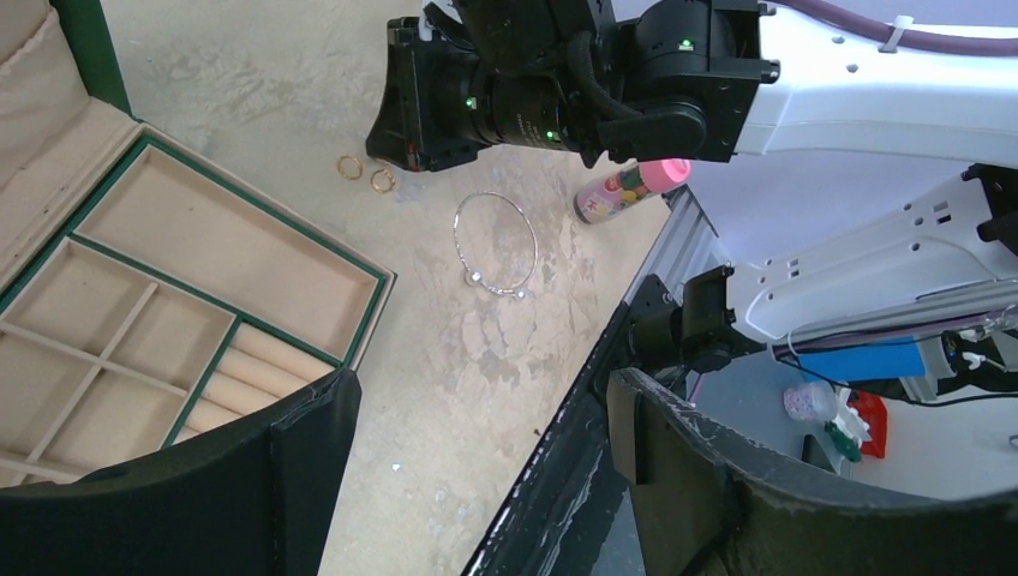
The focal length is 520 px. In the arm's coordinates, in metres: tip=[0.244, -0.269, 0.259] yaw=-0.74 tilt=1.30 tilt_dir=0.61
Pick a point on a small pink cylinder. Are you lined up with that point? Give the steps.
Small pink cylinder: at (648, 179)
Spot straight below the gripper: (261, 446)
Gap right in the image ≈ 0.293 m
Gap up in the image ≈ 0.272 m
Image right, in the arm's axes = (cos(yaw), sin(yaw)) = (cos(-0.74), sin(-0.74)) = (0.738, -0.674)
Image up, in the arm's axes = (-sin(yaw), cos(yaw)) = (0.674, 0.738)
Move = gap right × image right + gap up × image up = 0.293 × (0.738, -0.674) + 0.272 × (0.674, 0.738) = (0.400, 0.003) m
New position = tip + move = (0.244, -0.269) + (0.400, 0.003) = (0.644, -0.266) m
Distance to move = √(0.400² + 0.003²) = 0.400 m
Lined up (within 0.02 m)? 0.400 ≥ 0.02, so no
